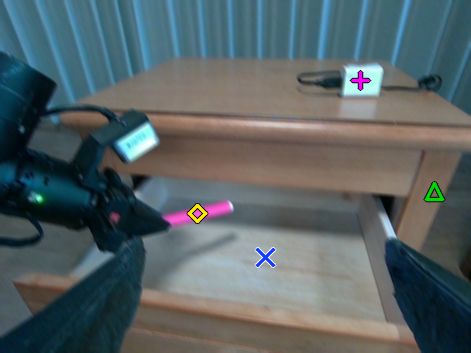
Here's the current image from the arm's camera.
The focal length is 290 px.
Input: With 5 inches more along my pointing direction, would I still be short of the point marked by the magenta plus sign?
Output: yes
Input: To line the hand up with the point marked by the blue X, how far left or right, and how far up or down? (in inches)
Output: 1.3 inches to the right and 9.1 inches down to line up with the point marked by the blue X.
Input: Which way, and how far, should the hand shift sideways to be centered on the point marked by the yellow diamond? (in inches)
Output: 2.1 inches to the left or so.
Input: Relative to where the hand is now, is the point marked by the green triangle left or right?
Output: The point marked by the green triangle? right.
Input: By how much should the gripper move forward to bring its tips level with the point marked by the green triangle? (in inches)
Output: 8.2 inches ahead.
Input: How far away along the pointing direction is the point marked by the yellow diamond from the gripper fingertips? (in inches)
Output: It's 8.2 inches.
